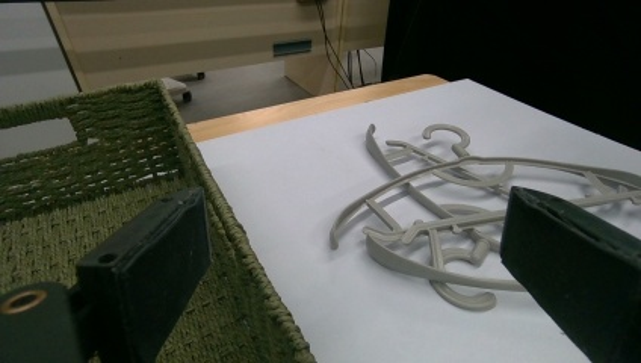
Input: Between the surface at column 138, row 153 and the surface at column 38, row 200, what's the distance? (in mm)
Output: Roughly 99 millimeters in a straight line.
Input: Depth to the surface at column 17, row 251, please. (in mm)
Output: It's roughly 288 millimeters from the lens.
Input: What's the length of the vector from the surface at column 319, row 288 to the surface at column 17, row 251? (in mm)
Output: Straight line: 269 millimeters.
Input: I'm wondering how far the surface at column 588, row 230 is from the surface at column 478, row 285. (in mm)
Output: 251 millimeters or so.
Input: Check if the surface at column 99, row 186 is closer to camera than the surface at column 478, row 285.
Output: No.
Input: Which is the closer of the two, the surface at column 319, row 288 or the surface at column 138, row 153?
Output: The closer one is the surface at column 319, row 288.
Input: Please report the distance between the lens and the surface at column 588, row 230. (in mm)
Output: Approximately 68 millimeters.
